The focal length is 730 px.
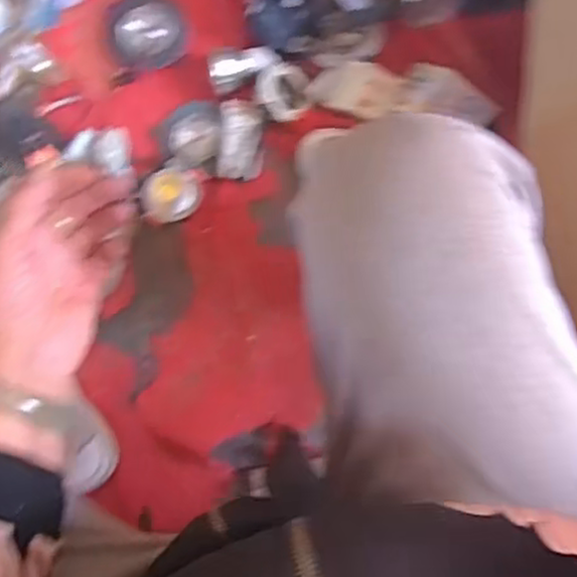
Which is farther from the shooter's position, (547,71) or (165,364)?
(165,364)

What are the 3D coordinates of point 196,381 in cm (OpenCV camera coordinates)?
(-10.3, 10.3, 82.6)

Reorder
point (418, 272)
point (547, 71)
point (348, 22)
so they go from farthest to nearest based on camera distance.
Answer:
point (348, 22) → point (547, 71) → point (418, 272)

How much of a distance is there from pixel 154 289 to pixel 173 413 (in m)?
0.14

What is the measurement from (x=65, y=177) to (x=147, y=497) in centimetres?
50.1

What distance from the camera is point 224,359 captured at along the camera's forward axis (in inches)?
32.41

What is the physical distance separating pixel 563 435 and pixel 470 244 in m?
0.10

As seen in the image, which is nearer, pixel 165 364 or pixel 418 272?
pixel 418 272

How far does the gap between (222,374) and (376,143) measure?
0.50 meters

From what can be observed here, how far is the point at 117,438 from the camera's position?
2.690ft

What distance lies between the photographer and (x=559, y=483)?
355 millimetres

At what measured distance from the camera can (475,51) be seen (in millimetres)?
786

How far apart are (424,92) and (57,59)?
1.401ft

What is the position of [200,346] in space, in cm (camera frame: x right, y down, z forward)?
(-9.9, 6.5, 82.8)

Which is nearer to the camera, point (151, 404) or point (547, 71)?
point (547, 71)

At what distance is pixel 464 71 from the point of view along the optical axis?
0.79 metres

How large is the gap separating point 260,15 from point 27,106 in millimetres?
282

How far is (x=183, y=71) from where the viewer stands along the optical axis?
85.1 cm

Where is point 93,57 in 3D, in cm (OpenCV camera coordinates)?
(-23.4, -27.7, 85.4)

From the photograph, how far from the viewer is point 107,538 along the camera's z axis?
451 millimetres

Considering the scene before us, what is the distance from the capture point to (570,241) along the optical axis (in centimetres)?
56.5

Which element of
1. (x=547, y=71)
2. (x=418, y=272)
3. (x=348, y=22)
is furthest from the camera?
(x=348, y=22)

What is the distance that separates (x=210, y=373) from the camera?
82.4cm
